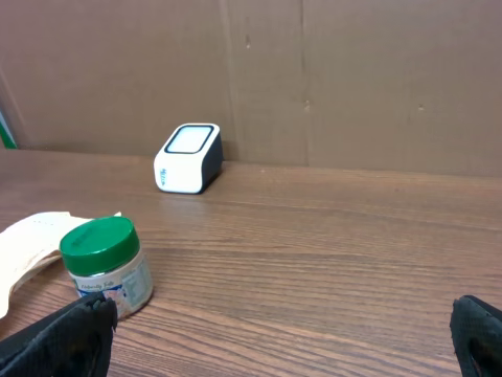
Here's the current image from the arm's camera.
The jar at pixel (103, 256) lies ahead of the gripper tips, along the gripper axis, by 17.4 centimeters.
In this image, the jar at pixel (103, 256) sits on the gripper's left.
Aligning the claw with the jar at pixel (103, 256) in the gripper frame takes 16.7 centimeters to the left and 10.9 centimeters down.
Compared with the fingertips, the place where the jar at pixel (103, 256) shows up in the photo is higher.
